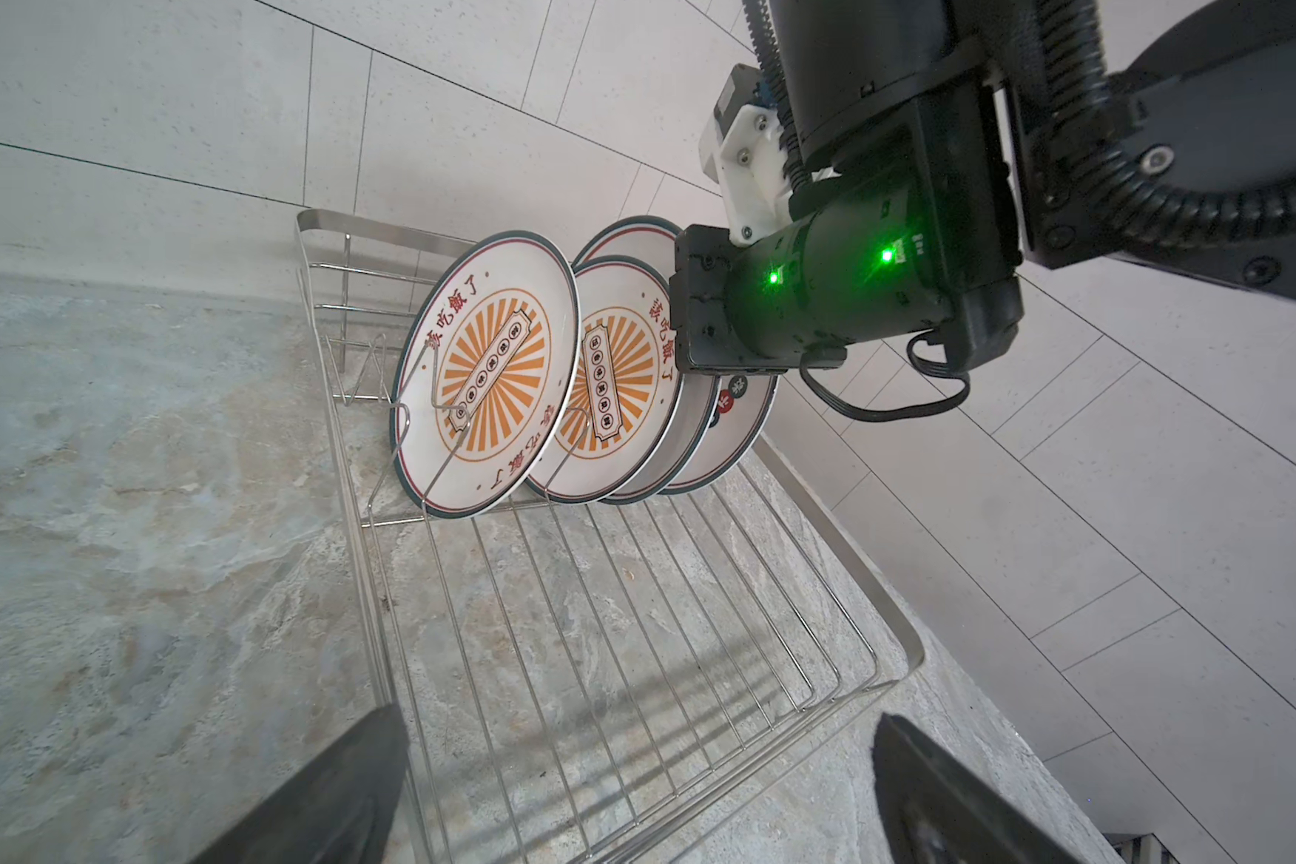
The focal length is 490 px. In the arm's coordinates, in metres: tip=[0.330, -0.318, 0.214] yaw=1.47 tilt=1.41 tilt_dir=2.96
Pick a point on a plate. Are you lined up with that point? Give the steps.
Plate: at (493, 335)
Spot straight below the gripper: below the image
Gap right in the image ≈ -0.066 m
Gap up in the image ≈ 0.271 m
Image right, in the arm's axes = (cos(yaw), sin(yaw)) = (cos(1.47), sin(1.47)) = (0.101, 0.995)
Image up, in the arm's axes = (-sin(yaw), cos(yaw)) = (-0.995, 0.101)
Move = gap right × image right + gap up × image up = -0.066 × (0.101, 0.995) + 0.271 × (-0.995, 0.101) = (-0.276, -0.038) m
Target = tip + move = (0.330, -0.318) + (-0.276, -0.038) = (0.054, -0.356) m
Distance to move = √((-0.276)² + (-0.038)²) = 0.279 m
Lined up (within 0.02 m)? 0.279 ≥ 0.02, so no
